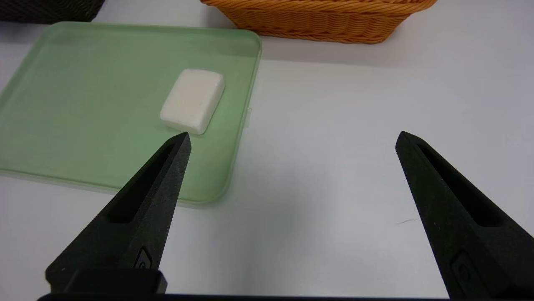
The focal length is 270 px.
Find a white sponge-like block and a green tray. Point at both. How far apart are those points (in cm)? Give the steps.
White sponge-like block: at (192, 101), depth ≈ 34.2 cm
Green tray: at (84, 131), depth ≈ 37.6 cm
Offset across the image ≈ 16.4 cm
Depth offset = 37.6 − 34.2 = 3.4 cm
Distance = √(offset across the image² + depth offset²) = √(16.4² + 3.4²) = 16.7 cm
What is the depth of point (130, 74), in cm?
40.8
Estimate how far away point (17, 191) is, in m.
0.349
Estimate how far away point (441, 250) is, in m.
0.083
